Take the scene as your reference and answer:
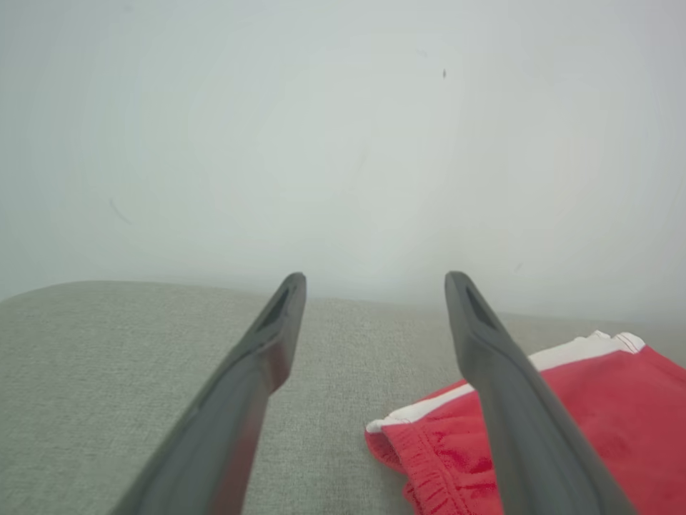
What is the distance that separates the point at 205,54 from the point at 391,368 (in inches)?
15.80

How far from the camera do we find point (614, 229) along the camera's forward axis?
1.667ft

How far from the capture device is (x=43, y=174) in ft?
1.492

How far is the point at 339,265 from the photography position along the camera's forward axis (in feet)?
1.706

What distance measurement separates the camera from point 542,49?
410 mm

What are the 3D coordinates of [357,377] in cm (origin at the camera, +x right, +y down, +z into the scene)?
(1.2, 9.3, 26.5)

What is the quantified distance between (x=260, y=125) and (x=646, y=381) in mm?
508

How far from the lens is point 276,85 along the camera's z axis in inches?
16.72

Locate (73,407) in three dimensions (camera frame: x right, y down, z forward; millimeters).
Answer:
(-174, 97, 224)

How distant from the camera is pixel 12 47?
39.7cm

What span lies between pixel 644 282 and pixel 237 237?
2.230ft

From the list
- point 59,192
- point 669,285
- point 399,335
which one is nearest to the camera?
point 399,335

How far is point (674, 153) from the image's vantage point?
459mm

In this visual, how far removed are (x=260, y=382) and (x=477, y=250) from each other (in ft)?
1.633

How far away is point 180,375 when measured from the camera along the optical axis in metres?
0.254

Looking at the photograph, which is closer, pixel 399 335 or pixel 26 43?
pixel 399 335

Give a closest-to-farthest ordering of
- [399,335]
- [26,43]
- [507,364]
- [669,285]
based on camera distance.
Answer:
[507,364], [399,335], [26,43], [669,285]

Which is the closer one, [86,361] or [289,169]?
[86,361]

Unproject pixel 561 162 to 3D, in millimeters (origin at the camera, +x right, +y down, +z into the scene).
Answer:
(310, -137, 466)

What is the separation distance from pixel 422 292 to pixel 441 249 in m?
0.077

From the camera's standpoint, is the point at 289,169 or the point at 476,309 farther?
the point at 289,169

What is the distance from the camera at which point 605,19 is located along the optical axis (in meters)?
0.395

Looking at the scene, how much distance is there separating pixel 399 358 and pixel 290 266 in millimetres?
269
